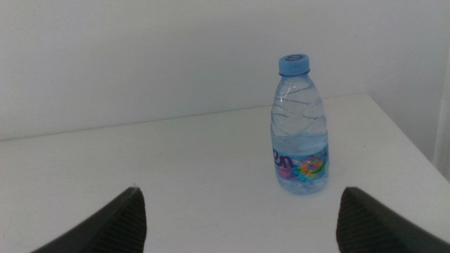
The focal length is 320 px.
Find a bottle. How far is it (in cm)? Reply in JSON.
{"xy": [299, 133], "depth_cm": 33.5}
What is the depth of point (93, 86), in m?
0.63
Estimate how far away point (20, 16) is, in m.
0.57
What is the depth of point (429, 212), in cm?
32.4
